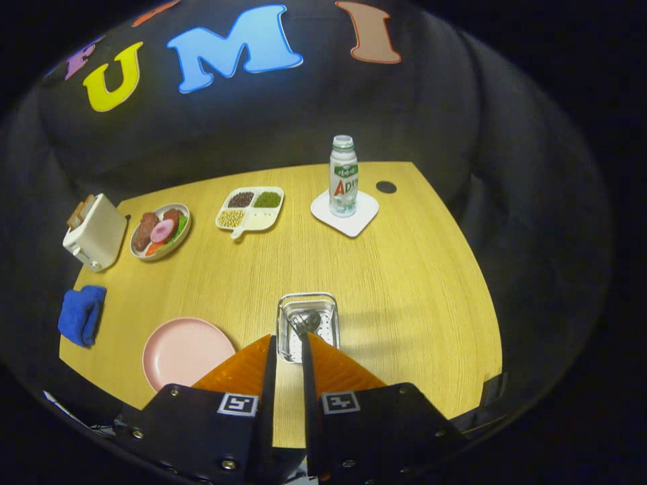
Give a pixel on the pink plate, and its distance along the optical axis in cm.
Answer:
(184,351), 28.3 cm

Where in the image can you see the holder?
(307, 323)

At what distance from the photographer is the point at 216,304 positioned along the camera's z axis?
358mm

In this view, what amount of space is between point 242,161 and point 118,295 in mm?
575

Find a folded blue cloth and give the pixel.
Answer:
(81, 314)

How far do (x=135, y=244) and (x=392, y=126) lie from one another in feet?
2.669

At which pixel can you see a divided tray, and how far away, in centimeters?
(249, 207), 51.3 centimeters

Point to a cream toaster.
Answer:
(94, 232)

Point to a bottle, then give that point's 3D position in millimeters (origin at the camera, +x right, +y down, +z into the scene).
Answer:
(344,176), at (42, -144, 407)

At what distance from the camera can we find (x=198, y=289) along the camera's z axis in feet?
1.243

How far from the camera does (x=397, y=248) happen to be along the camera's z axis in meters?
0.429

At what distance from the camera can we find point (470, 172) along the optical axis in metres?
0.572

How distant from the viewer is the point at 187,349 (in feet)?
0.936

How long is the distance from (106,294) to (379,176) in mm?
852

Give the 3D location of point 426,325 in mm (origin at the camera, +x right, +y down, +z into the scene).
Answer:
(179, 154, 321)

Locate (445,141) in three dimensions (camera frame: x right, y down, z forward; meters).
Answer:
(0.398, -0.360, 0.548)

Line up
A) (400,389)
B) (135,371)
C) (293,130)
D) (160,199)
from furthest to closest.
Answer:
(160,199) → (293,130) → (135,371) → (400,389)

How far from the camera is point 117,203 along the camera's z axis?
638 millimetres

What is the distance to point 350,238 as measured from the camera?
454 millimetres

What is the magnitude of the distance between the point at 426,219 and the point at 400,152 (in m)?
0.293

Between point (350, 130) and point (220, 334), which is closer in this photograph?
point (220, 334)

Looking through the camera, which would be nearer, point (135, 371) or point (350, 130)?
point (135, 371)

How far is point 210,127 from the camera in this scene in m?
0.496
